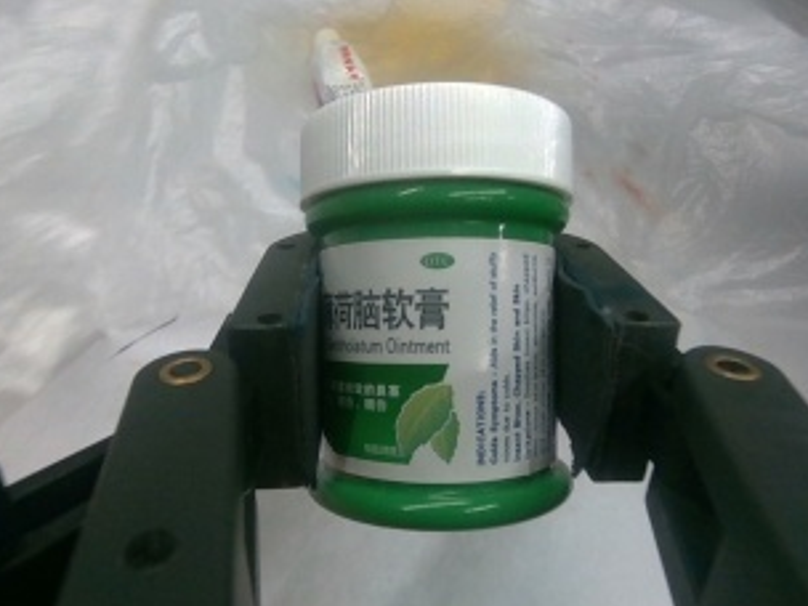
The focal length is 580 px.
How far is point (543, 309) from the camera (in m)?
0.093
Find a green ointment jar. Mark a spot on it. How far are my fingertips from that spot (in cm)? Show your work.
Where the fingertips would meet: at (424, 292), depth ~ 10.8 cm
Green ointment jar: at (434, 160), depth ~ 8.4 cm
Forward = object depth - fingertip depth = 8.4 - 10.8 = -2.4 cm
Right of the fingertips ~ 0.0 cm
Down from the fingertips ~ -1.8 cm
Straight-line distance = sqrt(forward**2 + right**2 + down**2) = sqrt((-2.4)**2 + 0.0**2 + (-1.8)**2) = 3.0 cm
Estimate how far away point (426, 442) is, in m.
0.085
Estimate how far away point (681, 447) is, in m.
0.072
